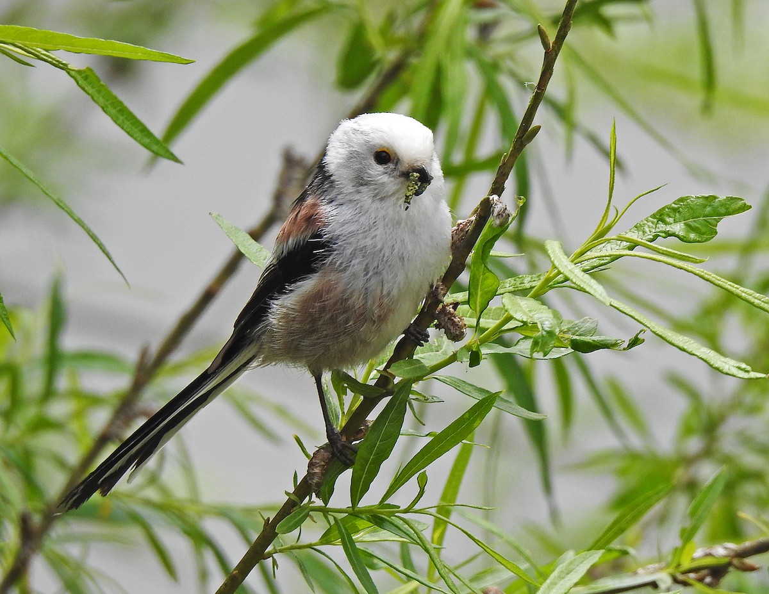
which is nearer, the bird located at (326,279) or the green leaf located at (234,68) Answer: The bird.
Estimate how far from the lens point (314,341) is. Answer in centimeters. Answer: Maybe 33.8 centimeters.
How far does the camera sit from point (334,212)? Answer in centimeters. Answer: Its depth is about 34.5 centimeters.
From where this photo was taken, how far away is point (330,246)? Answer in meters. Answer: About 0.338 meters.
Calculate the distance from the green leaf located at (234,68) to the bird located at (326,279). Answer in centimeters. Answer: I get 9.0 centimeters.
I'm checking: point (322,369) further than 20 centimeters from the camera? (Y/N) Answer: Y
